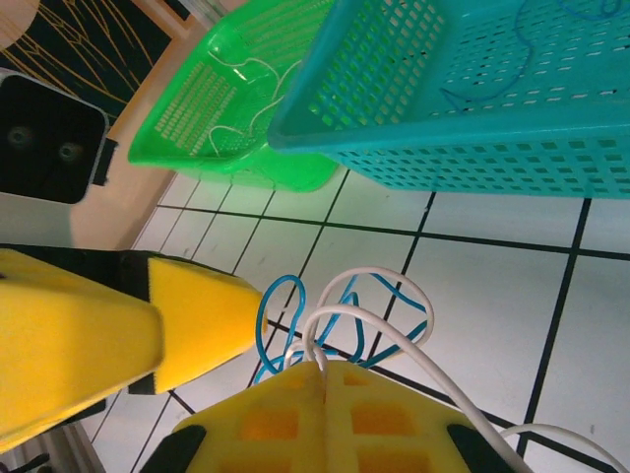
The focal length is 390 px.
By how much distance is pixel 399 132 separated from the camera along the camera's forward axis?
0.19 meters

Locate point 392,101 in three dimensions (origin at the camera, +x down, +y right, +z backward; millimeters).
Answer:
(-118, 66, -331)

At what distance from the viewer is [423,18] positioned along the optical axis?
34.7cm

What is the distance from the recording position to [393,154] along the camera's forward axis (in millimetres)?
231

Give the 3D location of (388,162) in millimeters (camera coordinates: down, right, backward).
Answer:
(-50, 47, -247)

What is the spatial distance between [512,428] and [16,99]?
25.4 centimetres

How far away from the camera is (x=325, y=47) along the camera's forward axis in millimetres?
296

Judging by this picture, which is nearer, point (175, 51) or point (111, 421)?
point (111, 421)

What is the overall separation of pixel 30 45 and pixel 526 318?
0.74m

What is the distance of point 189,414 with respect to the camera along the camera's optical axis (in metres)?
0.35

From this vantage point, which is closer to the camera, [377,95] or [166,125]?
[377,95]

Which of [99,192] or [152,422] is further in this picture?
[99,192]

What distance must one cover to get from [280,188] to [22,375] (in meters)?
0.35

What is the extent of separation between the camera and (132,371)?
9.0 cm

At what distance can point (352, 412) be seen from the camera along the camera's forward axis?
6.8 cm

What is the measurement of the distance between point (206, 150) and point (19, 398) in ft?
1.85

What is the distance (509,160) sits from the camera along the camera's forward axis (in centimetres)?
19.4

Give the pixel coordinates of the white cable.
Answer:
(367, 315)

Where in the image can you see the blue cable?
[281,305]
